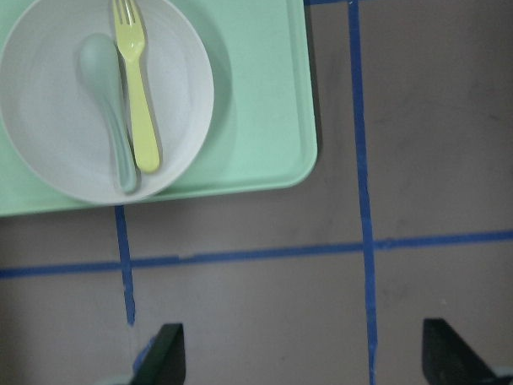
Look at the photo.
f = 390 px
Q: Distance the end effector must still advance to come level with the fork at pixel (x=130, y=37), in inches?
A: Around 8.8 inches forward.
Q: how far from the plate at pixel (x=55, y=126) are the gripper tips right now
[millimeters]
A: 335 millimeters.
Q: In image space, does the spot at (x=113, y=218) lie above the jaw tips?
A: Yes.
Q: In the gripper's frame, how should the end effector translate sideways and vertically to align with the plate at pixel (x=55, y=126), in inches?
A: The gripper should go 8.8 inches left and 3.7 inches up.
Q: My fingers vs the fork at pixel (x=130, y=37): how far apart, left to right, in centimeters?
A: 14.6 centimeters left.
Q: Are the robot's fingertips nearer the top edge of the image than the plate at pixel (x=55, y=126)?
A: No.
